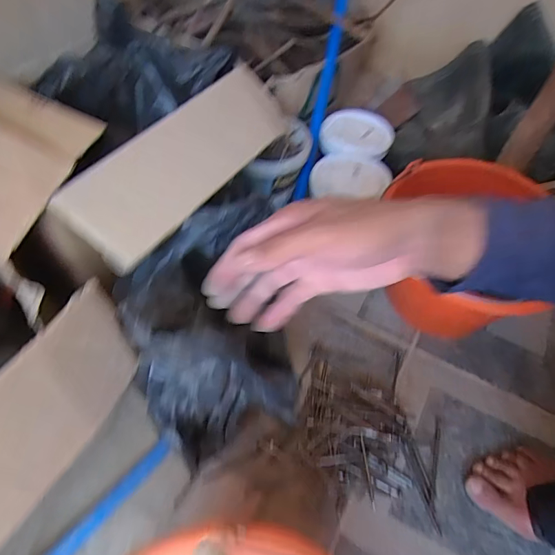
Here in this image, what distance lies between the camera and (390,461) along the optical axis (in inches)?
18.70

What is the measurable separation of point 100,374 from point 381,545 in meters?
0.341

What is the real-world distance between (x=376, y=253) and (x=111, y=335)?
267mm

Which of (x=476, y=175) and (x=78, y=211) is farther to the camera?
(x=476, y=175)

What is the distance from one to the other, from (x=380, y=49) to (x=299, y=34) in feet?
0.677

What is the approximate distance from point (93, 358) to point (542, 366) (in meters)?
0.567

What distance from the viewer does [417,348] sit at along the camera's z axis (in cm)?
56.8

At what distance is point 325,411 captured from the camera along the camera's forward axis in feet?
1.586

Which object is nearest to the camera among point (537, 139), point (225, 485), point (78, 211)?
point (78, 211)

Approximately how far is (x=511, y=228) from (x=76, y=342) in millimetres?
361

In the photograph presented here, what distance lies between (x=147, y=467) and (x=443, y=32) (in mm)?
927

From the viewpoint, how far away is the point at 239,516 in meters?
0.438

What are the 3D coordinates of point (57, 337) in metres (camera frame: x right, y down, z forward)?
(-0.184, 0.050, 0.340)

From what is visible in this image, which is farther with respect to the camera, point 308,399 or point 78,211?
point 308,399

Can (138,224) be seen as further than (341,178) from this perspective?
No

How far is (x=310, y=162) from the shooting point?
558 mm

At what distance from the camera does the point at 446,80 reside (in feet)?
2.617

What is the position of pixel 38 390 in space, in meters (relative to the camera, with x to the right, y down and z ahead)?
(-0.193, 0.091, 0.328)

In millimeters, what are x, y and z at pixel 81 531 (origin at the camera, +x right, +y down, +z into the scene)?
(-203, 264, 421)

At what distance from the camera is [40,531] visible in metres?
0.411

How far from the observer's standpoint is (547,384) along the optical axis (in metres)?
0.552

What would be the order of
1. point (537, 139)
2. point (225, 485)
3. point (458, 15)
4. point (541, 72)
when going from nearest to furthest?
point (225, 485) < point (537, 139) < point (541, 72) < point (458, 15)

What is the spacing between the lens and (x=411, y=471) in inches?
18.64
